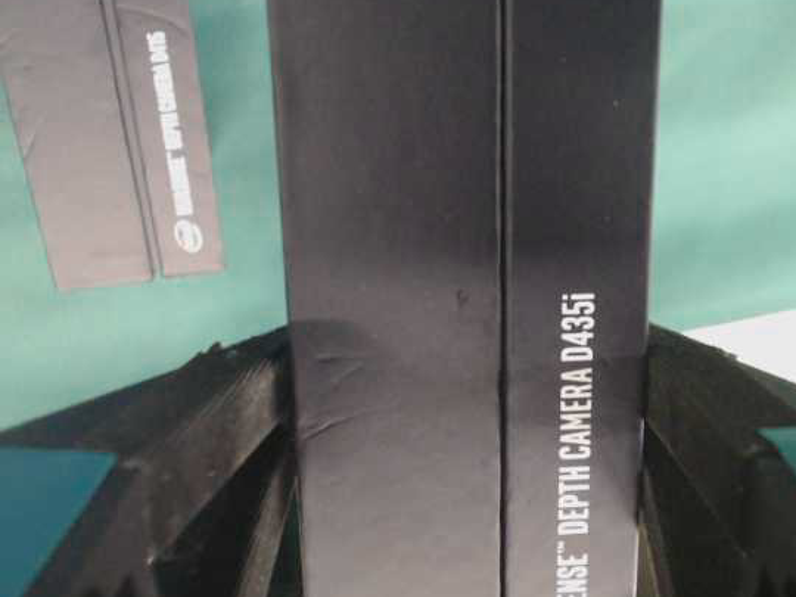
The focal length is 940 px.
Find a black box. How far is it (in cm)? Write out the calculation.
Position in the image: (581, 15)
Endpoints: (508, 290), (646, 290)
Apparent span = 646 - 508 = 138 px
Actual span ≈ 2.0 cm
Depth = focal length * actual span / apparent span = 940 * 2.0 / 138 = 13.6 cm
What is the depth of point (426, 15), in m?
0.12
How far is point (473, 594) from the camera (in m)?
0.14
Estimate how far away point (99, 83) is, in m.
0.28
